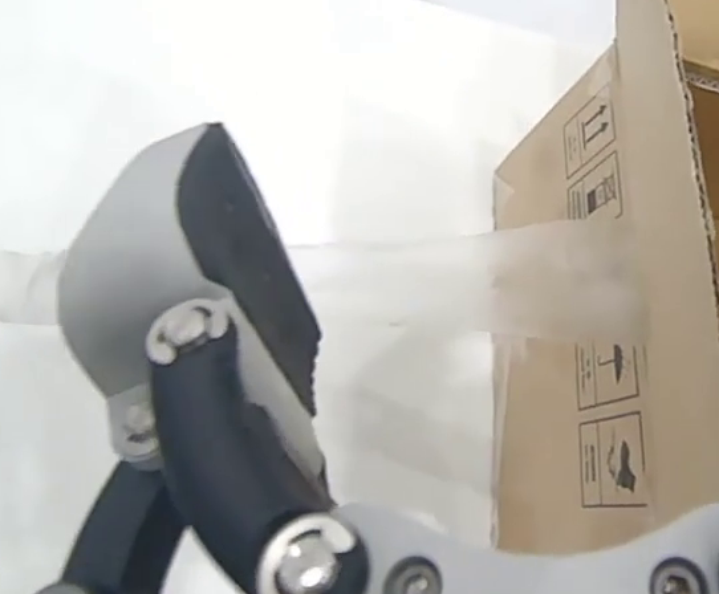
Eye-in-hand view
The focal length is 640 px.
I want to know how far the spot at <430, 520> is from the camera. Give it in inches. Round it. ~15 in
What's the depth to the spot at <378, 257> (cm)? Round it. ~39 cm
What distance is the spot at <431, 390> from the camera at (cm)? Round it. ~39 cm
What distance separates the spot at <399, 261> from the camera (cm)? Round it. ~39 cm
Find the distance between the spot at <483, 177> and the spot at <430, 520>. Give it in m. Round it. ~0.21 m
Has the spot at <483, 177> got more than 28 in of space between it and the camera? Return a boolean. false
